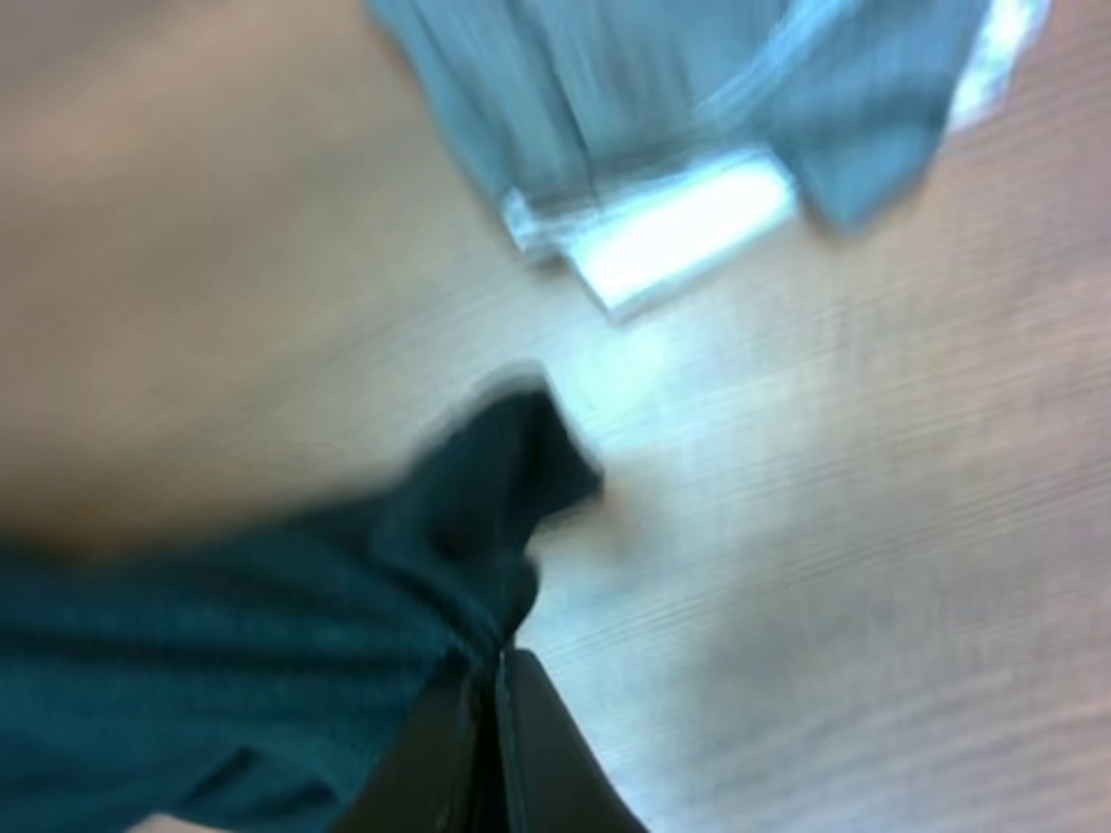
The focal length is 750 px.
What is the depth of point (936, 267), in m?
0.376
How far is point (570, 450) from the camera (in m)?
0.409
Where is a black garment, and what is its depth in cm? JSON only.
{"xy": [8, 693], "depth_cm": 35.1}
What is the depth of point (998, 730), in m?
0.347
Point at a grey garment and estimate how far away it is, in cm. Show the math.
Location: (593, 93)
Edges: (436, 114), (947, 114)
Apparent span = 947 - 436 = 511 px
Real span ~ 22.9 cm
Depth = focal length * real span / apparent span = 750 * 22.9 / 511 = 33.6 cm
